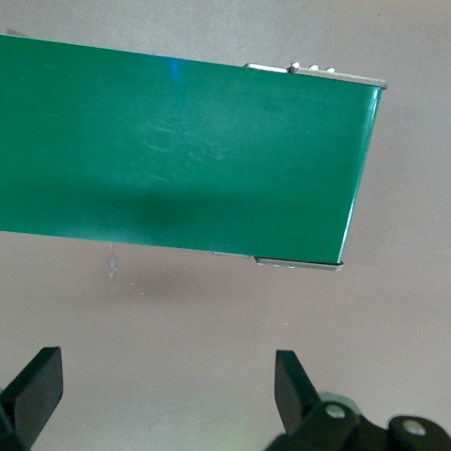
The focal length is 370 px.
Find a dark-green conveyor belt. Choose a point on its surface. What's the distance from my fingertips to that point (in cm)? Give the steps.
Where the fingertips would meet: pixel (172, 359), depth ≈ 16.4 cm
Dark-green conveyor belt: pixel (129, 141), depth ≈ 28.1 cm
Forward = object depth − fingertip depth = 28.1 − 16.4 = 11.7 cm
Right of the fingertips ≈ -4.1 cm
Down from the fingertips ≈ -12.6 cm
Total distance = √(forward² + right² + down²) = √(11.7² + (-4.1)² + (-12.6)²) = 17.7 cm
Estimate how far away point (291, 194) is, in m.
0.300
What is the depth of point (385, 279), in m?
0.406
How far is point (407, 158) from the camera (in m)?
0.368
